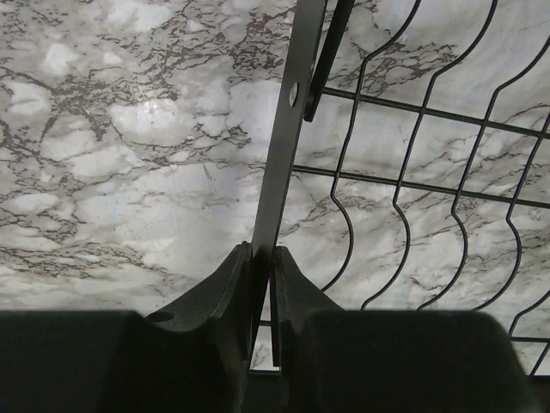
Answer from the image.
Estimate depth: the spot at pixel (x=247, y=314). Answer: Approximately 123 millimeters.
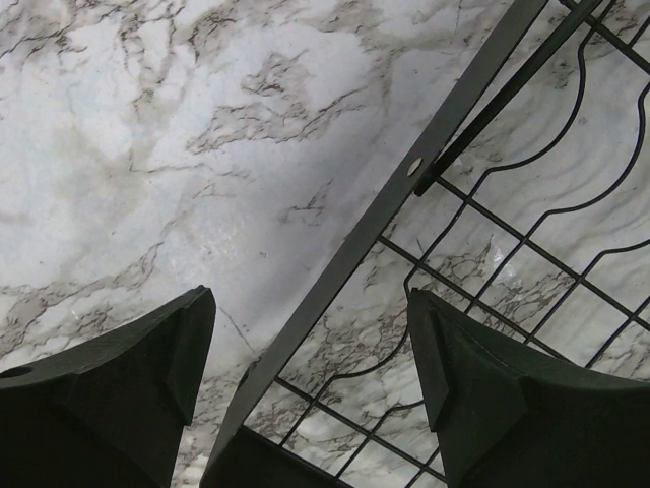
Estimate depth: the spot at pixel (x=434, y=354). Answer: Approximately 115 millimeters.
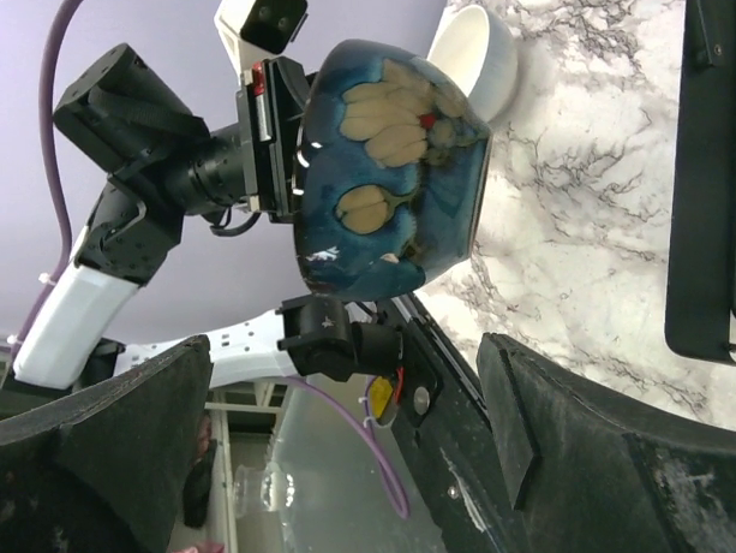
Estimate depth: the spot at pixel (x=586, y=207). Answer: Approximately 364 millimeters.
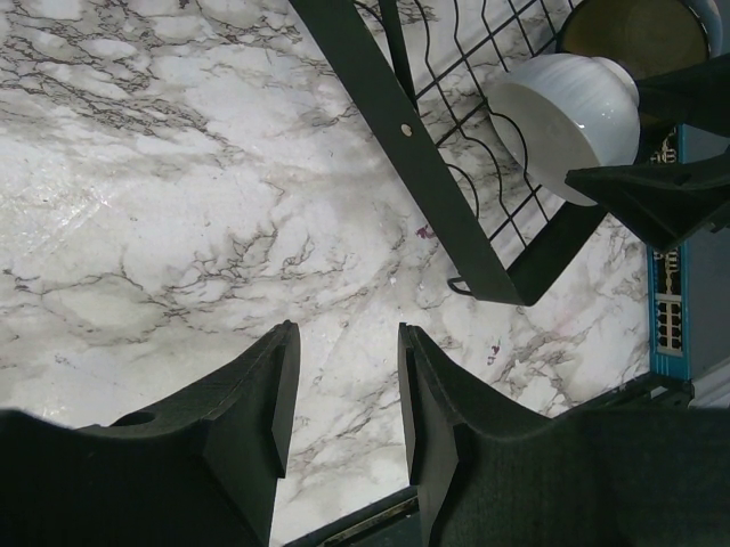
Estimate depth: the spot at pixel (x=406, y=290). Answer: Approximately 358 millimeters.
